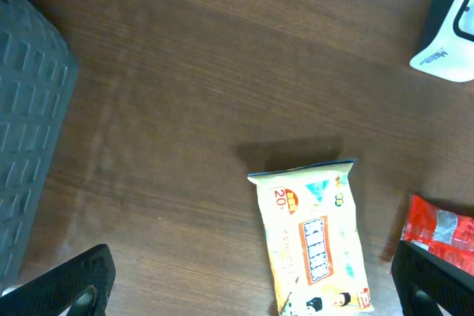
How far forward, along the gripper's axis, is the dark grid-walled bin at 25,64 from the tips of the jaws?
Approximately 17.6 centimetres.
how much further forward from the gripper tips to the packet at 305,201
Approx. 21.4 centimetres.
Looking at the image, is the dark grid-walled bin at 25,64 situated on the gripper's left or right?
Should be left.
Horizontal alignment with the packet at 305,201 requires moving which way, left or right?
The packet at 305,201? right.
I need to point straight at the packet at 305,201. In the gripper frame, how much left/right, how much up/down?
The alignment correction needed for the packet at 305,201 in the gripper's frame is 6.1 centimetres to the right and 12.4 centimetres down.
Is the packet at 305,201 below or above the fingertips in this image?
In the image, the packet at 305,201 is above the fingertips.
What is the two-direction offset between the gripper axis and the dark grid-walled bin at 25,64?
It's 19.3 centimetres to the left and 3.9 centimetres up in the gripper's frame.
